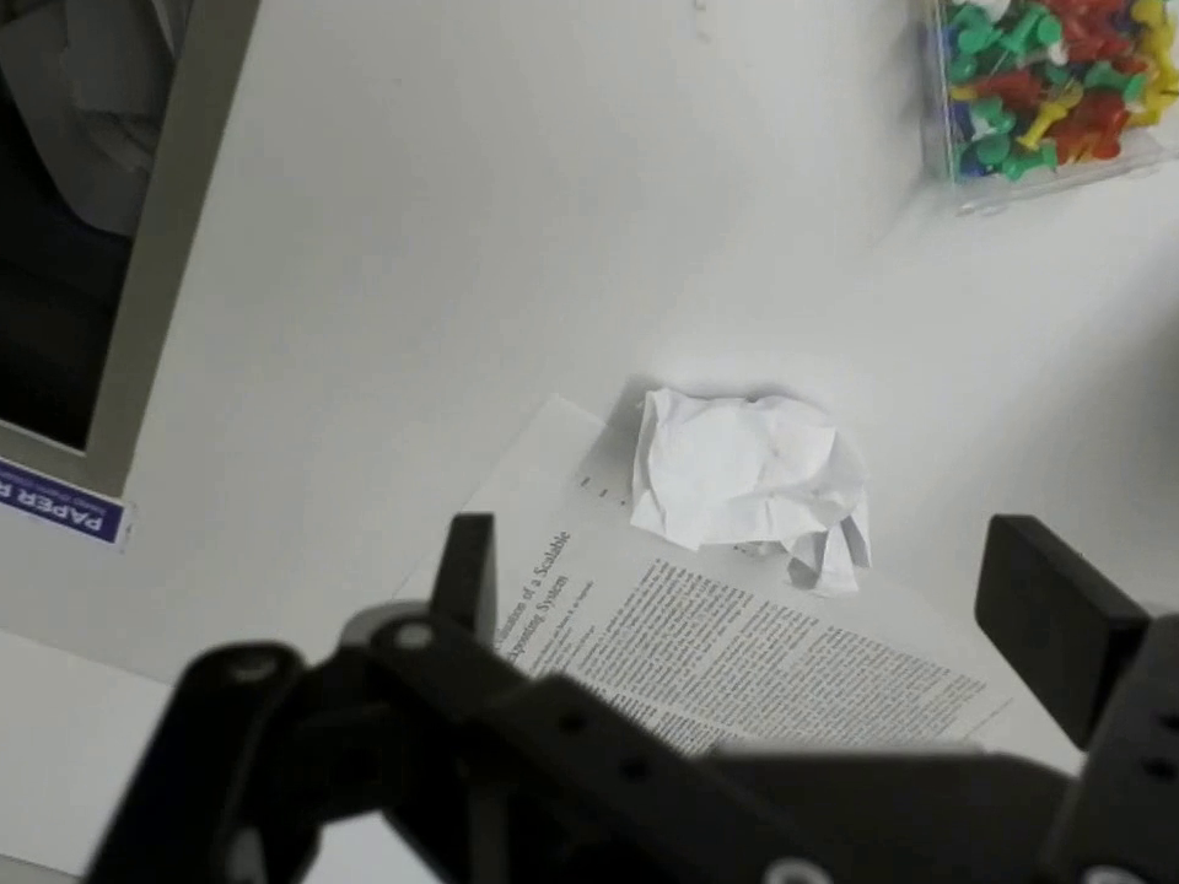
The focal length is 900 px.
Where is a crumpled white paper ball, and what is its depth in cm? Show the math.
Pixel: (748, 472)
Endpoints: (639, 437), (866, 513)
Size in pixels = √((866 − 639)² + (513 − 437)²) = 239 px
True size ≈ 9.9 cm
Distance = focal length × true size / size in pixels = 900 × 9.9 / 239 = 37.3 cm
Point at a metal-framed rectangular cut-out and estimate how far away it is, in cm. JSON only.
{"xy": [167, 232], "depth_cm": 31.1}
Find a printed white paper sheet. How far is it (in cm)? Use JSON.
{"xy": [791, 663], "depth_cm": 42.6}
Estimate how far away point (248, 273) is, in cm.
31.9
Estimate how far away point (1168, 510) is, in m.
0.358
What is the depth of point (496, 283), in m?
0.316
